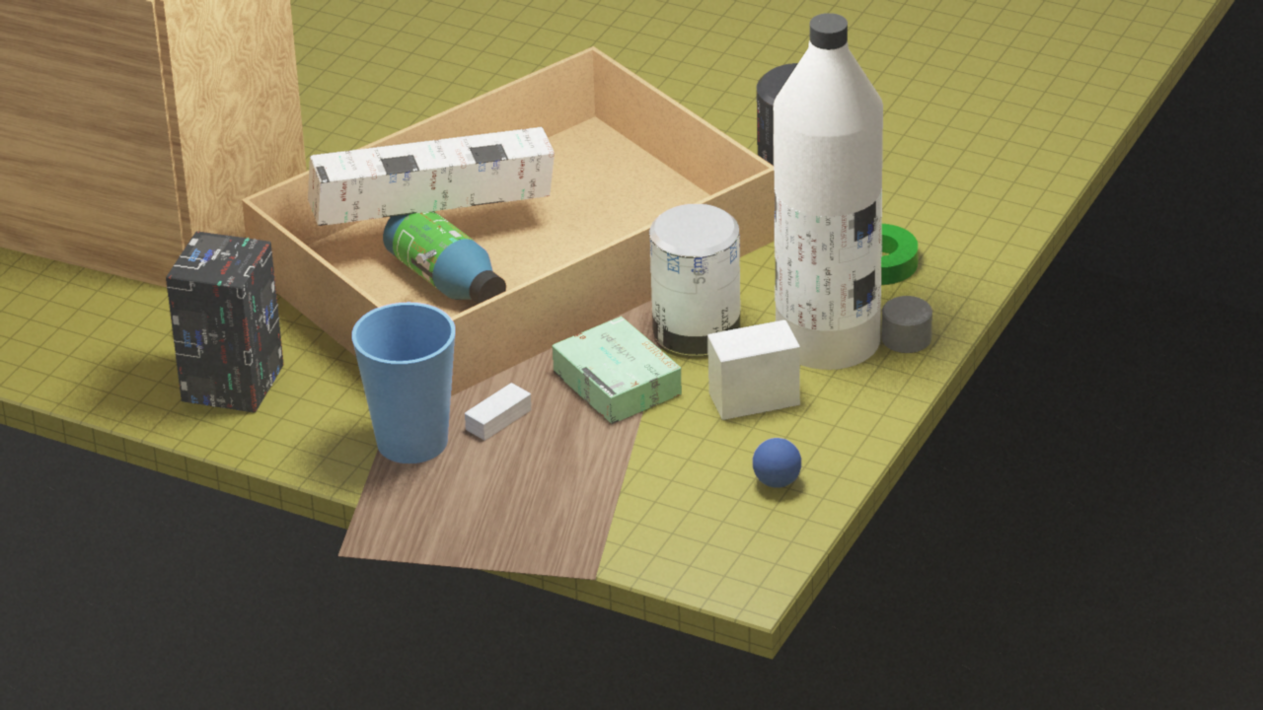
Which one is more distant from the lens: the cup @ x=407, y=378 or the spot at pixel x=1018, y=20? In terms of distance to the camera, between the cup @ x=407, y=378 and the spot at pixel x=1018, y=20 the larger belongs to the spot at pixel x=1018, y=20.
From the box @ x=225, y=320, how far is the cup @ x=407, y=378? The direct distance between the box @ x=225, y=320 and the cup @ x=407, y=378 works out to 18 centimeters.
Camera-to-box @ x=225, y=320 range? The box @ x=225, y=320 lies at roughly 306 centimeters from the camera.
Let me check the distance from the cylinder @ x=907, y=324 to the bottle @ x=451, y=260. The real-world distance between the cylinder @ x=907, y=324 and the bottle @ x=451, y=260 is approximately 39 centimeters.
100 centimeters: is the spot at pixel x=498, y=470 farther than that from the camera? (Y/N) Y
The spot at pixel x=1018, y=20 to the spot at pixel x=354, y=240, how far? Taking depth into account, the spot at pixel x=1018, y=20 and the spot at pixel x=354, y=240 are 70 centimeters apart.
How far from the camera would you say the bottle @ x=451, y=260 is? The picture puts the bottle @ x=451, y=260 at a depth of 319 centimeters.
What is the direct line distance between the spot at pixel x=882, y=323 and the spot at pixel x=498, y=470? distance from the spot at pixel x=882, y=323 to the spot at pixel x=498, y=470 is roughly 36 centimeters
